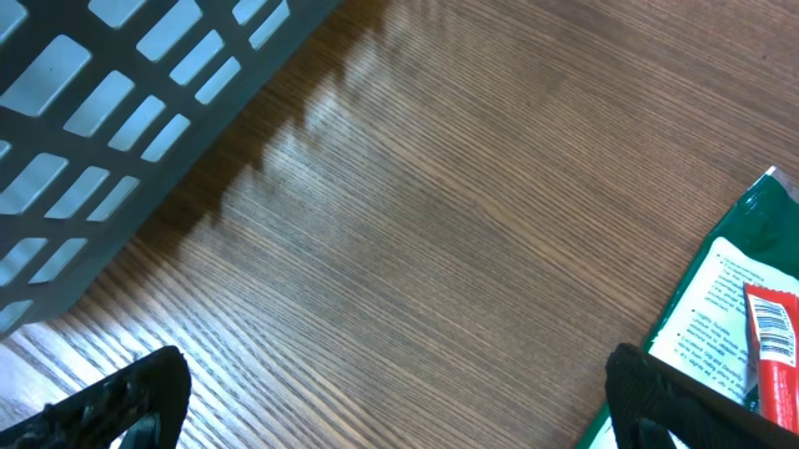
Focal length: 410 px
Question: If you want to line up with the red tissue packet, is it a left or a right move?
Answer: Right.

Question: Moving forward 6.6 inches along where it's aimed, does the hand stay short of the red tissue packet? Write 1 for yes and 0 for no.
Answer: 0

